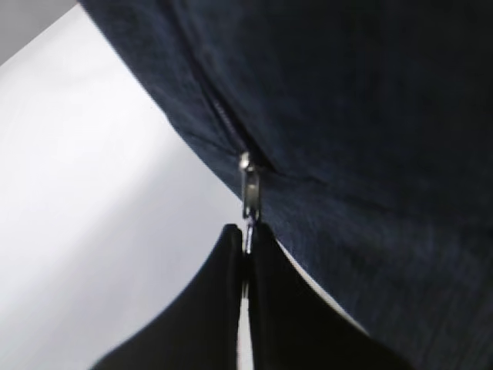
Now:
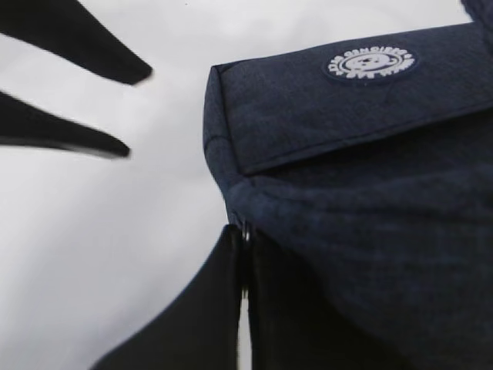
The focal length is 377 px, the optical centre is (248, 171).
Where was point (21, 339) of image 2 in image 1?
[75, 326]
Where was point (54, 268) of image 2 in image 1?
[116, 242]
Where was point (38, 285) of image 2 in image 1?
[98, 262]
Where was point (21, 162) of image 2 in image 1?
[95, 136]
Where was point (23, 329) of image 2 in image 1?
[78, 314]
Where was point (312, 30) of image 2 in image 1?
out of view
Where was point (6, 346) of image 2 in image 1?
[59, 335]
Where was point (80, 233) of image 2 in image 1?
[146, 201]
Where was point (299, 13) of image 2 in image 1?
out of view
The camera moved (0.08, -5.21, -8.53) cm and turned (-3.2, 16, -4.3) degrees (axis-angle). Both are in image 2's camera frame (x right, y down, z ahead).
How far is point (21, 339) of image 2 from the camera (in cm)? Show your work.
Match in image 1: (75, 326)
Lens distortion: small
With the camera's turn undone = (75, 326) rotated by (3.2, -16, 4.3) degrees = (-83, 310)
Parallax in x = -83 - 21 = -104 px
Pixels from centre = -83 - 248 = -331 px
Depth = (focal length * move right - pixels from centre * move ahead) / parallax = (377 * 0.08 - (-331) * (-8.53)) / (-104) = (30.16 - 2823.43) / (-104) = -2793.27 / (-104) = 26.9 cm
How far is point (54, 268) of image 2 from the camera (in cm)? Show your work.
Match in image 1: (116, 242)
Lens distortion: small
With the camera's turn undone = (116, 242) rotated by (3.2, -16, 4.3) degrees = (-22, 214)
Parallax in x = -22 - 54 = -76 px
Pixels from centre = -22 - 248 = -270 px
Depth = (focal length * move right - pixels from centre * move ahead) / parallax = (377 * 0.08 - (-270) * (-8.53)) / (-76) = (30.16 - 2303.1) / (-76) = -2272.94 / (-76) = 29.9 cm
